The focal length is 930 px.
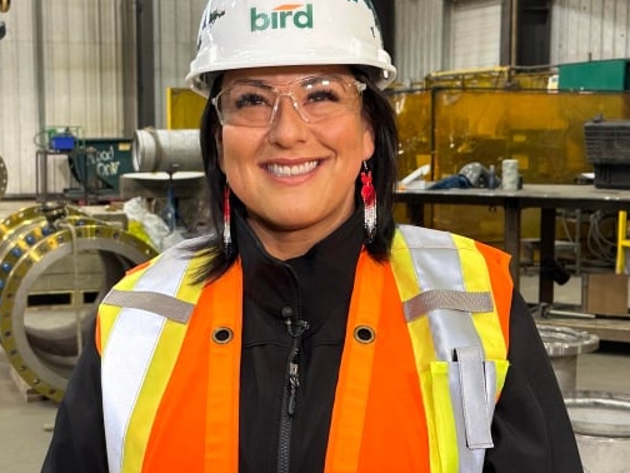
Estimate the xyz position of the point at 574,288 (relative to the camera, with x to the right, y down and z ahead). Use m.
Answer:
(2.28, 0.46, 8.28)

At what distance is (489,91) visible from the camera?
863 centimetres

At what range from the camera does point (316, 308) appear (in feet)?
4.35

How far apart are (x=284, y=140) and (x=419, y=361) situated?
36 centimetres

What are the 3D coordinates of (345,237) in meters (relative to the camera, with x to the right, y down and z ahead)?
(0.04, 0.00, 1.37)

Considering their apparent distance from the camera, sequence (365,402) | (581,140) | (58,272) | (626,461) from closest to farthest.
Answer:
1. (365,402)
2. (626,461)
3. (58,272)
4. (581,140)

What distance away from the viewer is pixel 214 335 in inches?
50.7

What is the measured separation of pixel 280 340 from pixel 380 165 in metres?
0.36

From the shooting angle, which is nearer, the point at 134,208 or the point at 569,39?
the point at 134,208

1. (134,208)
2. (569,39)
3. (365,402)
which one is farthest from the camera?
(569,39)

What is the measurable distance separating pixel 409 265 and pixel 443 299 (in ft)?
0.28

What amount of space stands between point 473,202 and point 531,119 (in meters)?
2.88

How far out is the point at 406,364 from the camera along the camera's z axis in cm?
128

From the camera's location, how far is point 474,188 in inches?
262

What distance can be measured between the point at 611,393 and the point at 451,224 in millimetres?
5555

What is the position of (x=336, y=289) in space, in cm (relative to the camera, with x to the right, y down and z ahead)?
(3, 8, 134)

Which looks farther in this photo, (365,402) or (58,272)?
(58,272)

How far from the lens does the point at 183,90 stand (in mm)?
13952

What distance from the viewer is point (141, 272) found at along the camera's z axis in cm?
146

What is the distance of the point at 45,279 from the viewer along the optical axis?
4849 millimetres

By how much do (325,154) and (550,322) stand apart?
502 cm

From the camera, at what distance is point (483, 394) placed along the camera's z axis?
124 cm

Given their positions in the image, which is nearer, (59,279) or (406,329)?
(406,329)
